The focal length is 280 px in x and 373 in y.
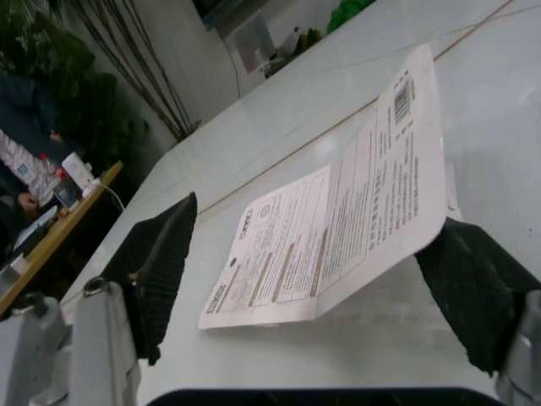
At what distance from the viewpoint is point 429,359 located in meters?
0.115

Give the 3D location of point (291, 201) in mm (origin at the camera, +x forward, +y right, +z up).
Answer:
(231, 20, 3)

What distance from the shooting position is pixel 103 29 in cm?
193.7

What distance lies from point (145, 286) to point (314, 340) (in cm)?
10.0

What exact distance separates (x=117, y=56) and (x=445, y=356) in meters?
2.412

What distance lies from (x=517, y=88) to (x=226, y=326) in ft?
0.738

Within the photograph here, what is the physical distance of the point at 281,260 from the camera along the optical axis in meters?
0.190

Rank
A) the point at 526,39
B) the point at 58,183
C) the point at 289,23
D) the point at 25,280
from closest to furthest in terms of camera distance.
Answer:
the point at 526,39 < the point at 25,280 < the point at 58,183 < the point at 289,23

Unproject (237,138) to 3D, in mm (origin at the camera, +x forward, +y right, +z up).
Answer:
(463, -52, 85)

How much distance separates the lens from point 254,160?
14.13 inches

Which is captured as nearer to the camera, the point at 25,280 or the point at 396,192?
the point at 396,192

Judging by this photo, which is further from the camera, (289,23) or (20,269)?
(289,23)

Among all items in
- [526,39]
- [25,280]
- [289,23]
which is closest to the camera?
[526,39]

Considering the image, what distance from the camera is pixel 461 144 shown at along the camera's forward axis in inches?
6.94

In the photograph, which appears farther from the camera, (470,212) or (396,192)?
(470,212)

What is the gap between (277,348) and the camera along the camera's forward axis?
0.162 meters

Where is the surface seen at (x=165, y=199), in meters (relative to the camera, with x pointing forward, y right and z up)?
(0.488, -0.182, 0.009)

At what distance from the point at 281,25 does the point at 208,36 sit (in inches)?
22.58

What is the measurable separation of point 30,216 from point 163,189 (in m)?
1.596

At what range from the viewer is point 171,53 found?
7.397ft

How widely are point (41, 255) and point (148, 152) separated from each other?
5.802 feet

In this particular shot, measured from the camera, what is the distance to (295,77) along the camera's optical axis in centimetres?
48.7

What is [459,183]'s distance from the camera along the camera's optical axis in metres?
0.159
